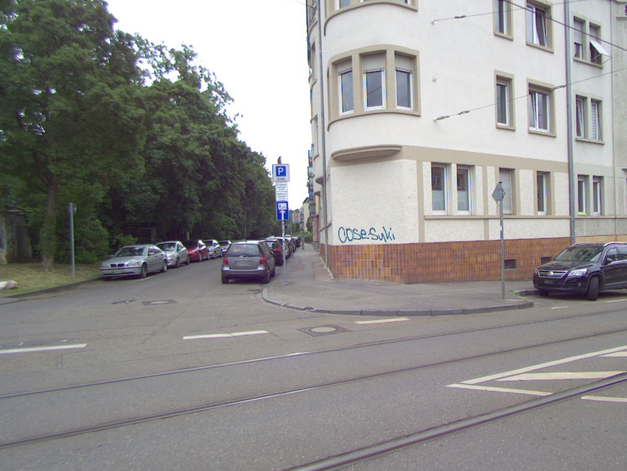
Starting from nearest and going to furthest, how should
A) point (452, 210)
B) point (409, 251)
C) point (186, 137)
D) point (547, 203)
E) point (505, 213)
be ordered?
point (409, 251)
point (452, 210)
point (505, 213)
point (547, 203)
point (186, 137)

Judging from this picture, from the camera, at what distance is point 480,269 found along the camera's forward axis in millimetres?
15224

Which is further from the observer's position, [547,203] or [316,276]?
[547,203]

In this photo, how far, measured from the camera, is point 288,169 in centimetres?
1506

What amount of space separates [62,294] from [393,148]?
11306mm

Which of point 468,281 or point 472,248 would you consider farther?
point 472,248

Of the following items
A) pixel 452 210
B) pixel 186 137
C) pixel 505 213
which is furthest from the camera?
pixel 186 137

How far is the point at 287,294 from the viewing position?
12.0 meters

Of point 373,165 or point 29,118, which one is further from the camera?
point 29,118

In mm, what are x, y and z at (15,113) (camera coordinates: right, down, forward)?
(-12528, -4934, 19652)

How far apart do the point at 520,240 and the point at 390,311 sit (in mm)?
9378

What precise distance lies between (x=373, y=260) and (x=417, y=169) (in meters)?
3.19

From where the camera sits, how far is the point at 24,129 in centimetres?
2050

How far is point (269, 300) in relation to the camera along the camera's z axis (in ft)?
37.4

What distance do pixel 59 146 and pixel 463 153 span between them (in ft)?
51.1

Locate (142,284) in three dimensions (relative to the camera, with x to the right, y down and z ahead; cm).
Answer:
(-604, 167, 1601)

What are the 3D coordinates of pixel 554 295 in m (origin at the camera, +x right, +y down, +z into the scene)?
(7.11, 1.69, 12.17)

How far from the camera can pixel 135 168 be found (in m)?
19.2

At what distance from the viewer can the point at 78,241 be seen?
2343cm

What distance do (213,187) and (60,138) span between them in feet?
69.0

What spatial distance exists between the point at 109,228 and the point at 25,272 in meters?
11.0

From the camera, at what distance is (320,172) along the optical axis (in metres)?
20.1

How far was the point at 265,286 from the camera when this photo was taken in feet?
47.0
